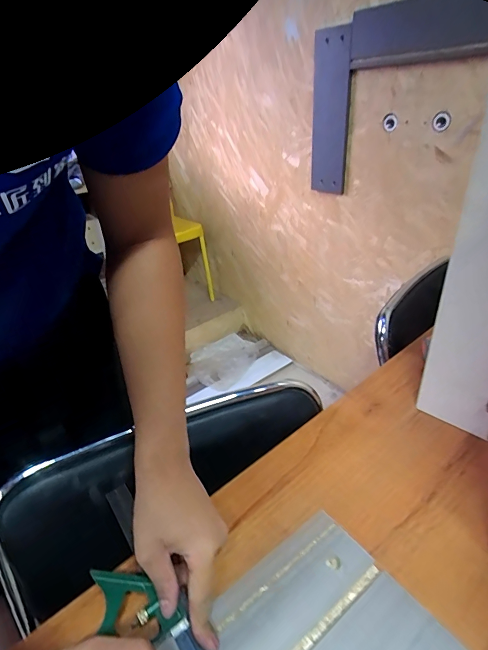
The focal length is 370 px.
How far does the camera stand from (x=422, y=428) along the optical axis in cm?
52.9

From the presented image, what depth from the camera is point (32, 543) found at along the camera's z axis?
44.8 centimetres

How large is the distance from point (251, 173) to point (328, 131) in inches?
16.25

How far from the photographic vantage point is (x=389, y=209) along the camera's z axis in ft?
3.56

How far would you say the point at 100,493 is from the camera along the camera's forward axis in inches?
18.03

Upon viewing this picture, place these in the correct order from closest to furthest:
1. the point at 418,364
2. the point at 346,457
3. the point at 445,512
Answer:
the point at 445,512 → the point at 346,457 → the point at 418,364

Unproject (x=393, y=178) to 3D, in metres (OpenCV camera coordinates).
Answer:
(0.417, -0.410, 1.045)

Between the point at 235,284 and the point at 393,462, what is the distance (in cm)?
142.1

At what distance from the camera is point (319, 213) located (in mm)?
1277

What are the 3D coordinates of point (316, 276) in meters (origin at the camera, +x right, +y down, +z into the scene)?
(0.276, -0.185, 1.433)

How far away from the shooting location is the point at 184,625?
1.083 ft

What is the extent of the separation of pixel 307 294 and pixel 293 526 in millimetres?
1168

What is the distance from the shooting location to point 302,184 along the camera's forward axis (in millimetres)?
1271

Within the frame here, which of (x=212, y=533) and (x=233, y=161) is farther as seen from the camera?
(x=233, y=161)

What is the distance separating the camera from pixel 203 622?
319 mm

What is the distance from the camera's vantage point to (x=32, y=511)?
439mm

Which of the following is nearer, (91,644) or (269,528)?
(91,644)

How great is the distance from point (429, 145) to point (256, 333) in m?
1.16

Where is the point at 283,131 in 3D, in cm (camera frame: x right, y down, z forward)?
(13.1, -64.8, 125.0)

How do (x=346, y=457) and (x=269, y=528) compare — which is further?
(x=346, y=457)

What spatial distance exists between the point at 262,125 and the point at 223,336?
0.98m

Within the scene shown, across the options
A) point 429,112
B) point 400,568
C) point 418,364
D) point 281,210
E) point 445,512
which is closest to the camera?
point 400,568

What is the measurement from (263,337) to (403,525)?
4.831ft
